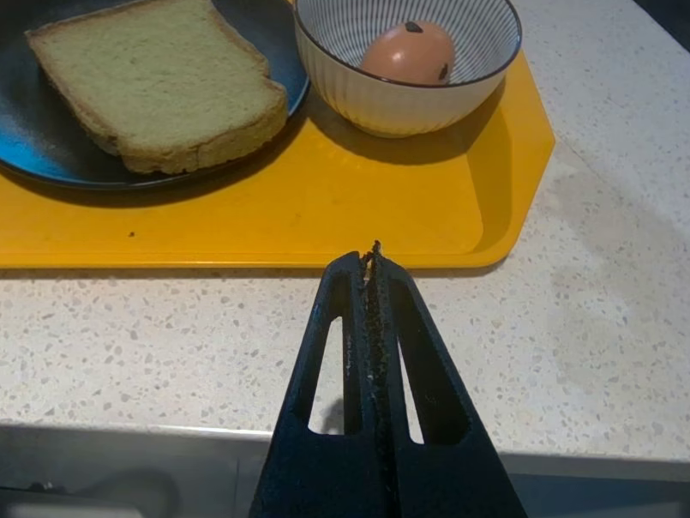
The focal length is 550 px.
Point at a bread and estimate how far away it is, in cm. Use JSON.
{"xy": [158, 75], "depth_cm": 27.5}
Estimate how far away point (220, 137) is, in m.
0.266
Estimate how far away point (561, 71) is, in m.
0.370
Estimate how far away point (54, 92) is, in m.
0.295
